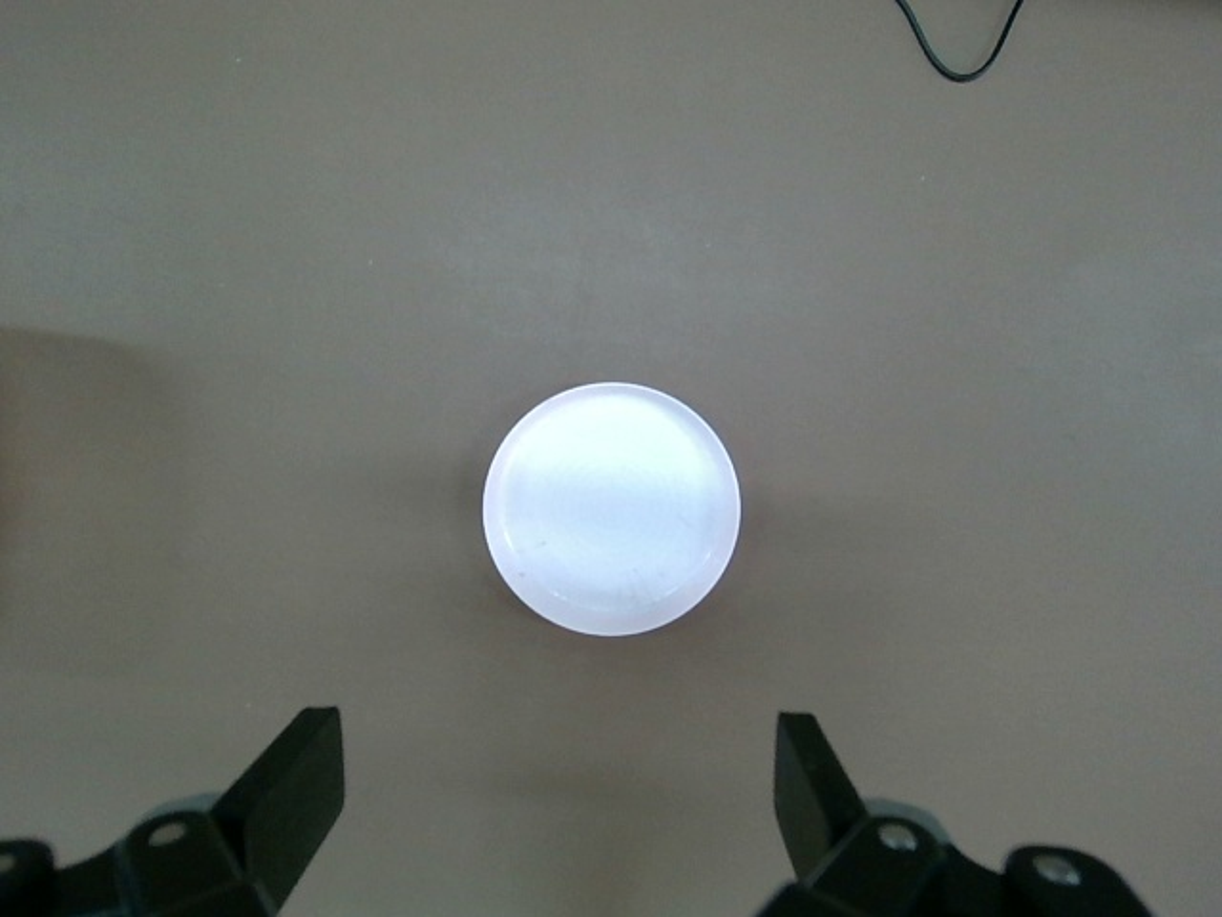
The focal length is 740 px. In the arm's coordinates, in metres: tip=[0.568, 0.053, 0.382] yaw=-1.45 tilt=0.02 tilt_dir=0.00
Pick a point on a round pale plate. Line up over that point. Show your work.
Round pale plate: pixel (613, 486)
Where the gripper would land: (595, 491)
Offset right in the picture ≈ 0.014 m
Offset up in the picture ≈ 0.003 m
Picture right, in the arm's axes = (cos(yaw), sin(yaw)) = (cos(-1.45), sin(-1.45)) = (0.121, -0.993)
Picture up, in the arm's axes = (-sin(yaw), cos(yaw)) = (0.993, 0.121)
Move = offset right × picture right + offset up × picture up = 0.014 × (0.121, -0.993) + 0.003 × (0.993, 0.121) = (0.005, -0.014) m
Goal = tip + move = (0.568, 0.053) + (0.005, -0.014) = (0.573, 0.039) m
Length of the move = √(0.005² + (-0.014)²) = 0.015 m
Already lined up (within 0.02 m)? 0.015 < 0.02, so yes
